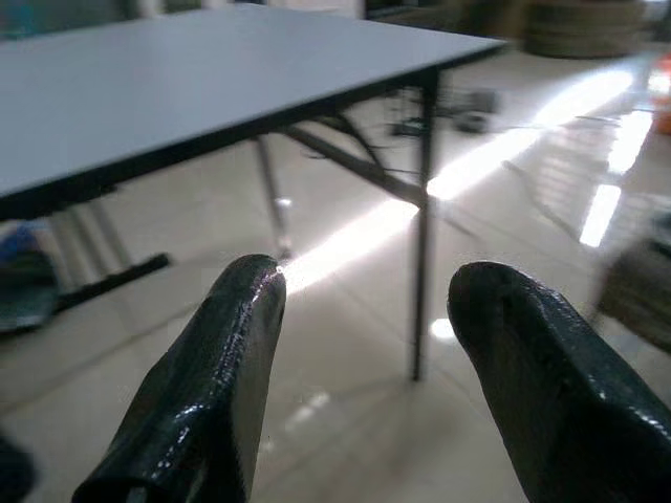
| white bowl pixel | not in frame |
| sensor-to-leg near 421,209 distance | 70 centimeters |
| spatial distance the spot at 235,275 to the spot at 433,475 | 84 centimeters |
| the spot at 366,475 camera depth | 80 centimeters |
